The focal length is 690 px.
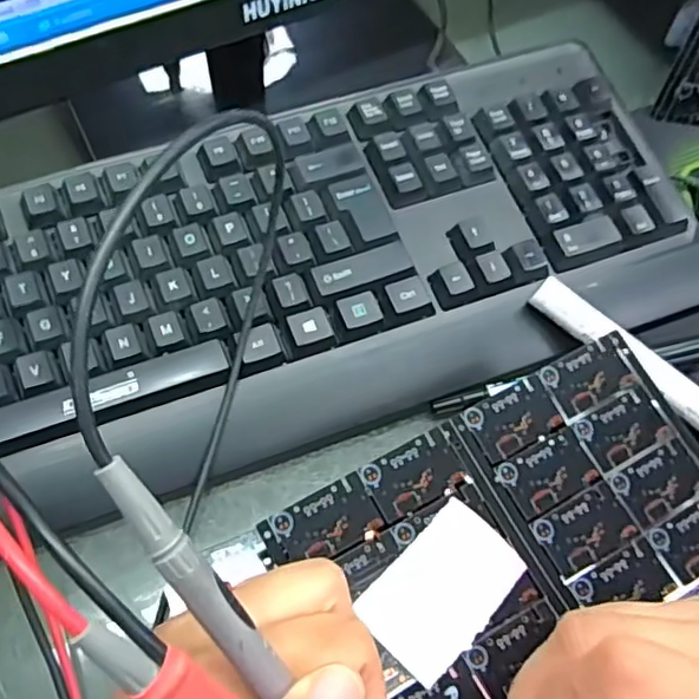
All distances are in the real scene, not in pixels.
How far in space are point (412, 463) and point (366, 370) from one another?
7.2 cm

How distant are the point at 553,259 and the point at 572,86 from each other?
103mm

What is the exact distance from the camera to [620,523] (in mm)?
264

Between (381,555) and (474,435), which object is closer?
(381,555)

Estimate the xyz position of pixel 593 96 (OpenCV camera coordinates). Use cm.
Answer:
(12.5, -12.9, 39.0)

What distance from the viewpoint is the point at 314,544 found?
23.5cm

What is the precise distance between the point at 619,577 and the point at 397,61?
1.341 ft

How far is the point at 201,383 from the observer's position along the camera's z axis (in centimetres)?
29.0

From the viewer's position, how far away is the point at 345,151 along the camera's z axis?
0.35m

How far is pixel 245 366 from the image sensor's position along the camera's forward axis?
297 millimetres

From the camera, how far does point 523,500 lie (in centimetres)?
26.0

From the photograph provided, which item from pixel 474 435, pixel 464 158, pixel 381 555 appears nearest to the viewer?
pixel 381 555

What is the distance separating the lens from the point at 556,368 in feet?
0.93

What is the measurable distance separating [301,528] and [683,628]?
0.12 m

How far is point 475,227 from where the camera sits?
344 millimetres

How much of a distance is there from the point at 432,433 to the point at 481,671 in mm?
85

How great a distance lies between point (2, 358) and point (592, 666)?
0.807 feet

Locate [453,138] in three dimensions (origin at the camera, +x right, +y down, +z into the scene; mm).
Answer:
(50, -102, 361)

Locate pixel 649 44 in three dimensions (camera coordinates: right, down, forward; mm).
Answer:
(184, -186, 473)

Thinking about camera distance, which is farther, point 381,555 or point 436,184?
point 436,184

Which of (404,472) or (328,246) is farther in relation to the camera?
(328,246)

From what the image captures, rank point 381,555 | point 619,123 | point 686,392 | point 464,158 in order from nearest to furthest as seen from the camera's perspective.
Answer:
point 381,555
point 686,392
point 464,158
point 619,123

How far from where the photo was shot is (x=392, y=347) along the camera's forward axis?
323 mm
